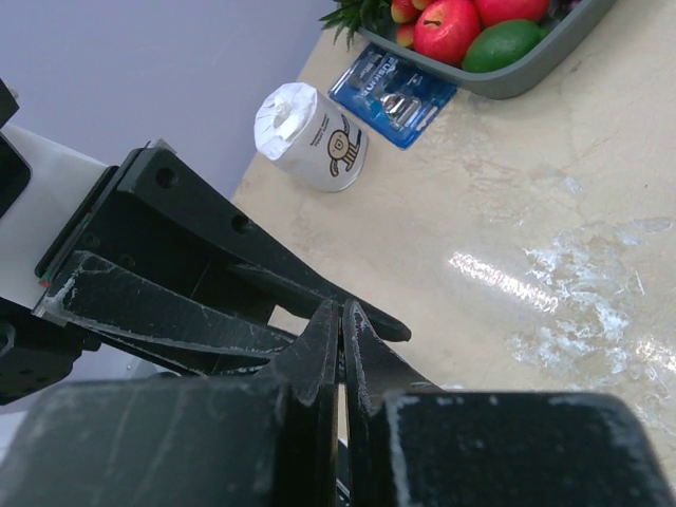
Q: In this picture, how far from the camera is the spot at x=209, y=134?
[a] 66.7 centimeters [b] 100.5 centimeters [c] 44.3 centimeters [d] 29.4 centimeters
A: [a]
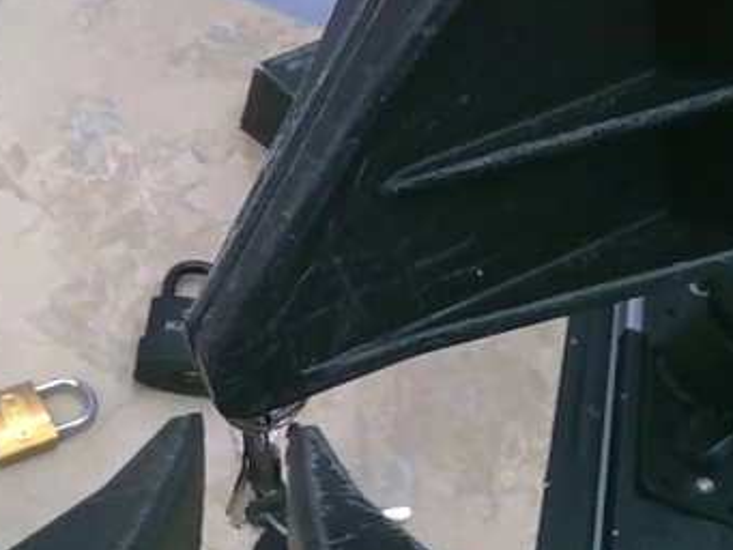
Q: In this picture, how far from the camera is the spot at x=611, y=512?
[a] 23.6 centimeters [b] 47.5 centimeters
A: [b]
